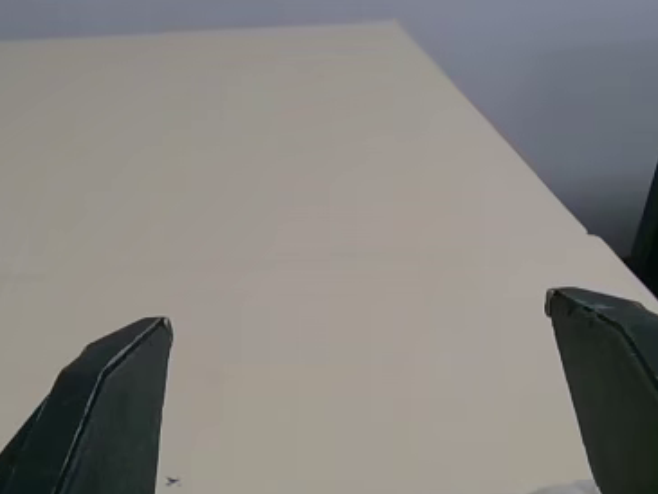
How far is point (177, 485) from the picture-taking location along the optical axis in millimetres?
291

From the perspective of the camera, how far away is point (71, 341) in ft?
1.194

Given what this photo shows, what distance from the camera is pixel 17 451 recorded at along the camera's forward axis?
8.5 cm

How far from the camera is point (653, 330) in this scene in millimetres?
105

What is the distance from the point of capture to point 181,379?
352 mm

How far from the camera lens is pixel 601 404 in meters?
0.109

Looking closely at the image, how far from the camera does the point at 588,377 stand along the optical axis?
11.4 centimetres

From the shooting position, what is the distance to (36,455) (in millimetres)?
83
